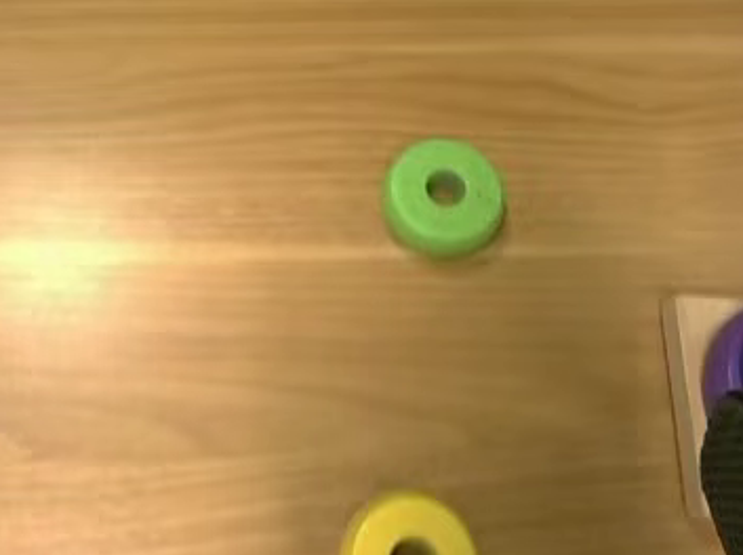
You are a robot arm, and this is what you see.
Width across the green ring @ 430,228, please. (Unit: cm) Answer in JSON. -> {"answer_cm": 5}
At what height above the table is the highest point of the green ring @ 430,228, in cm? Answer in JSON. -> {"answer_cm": 2}
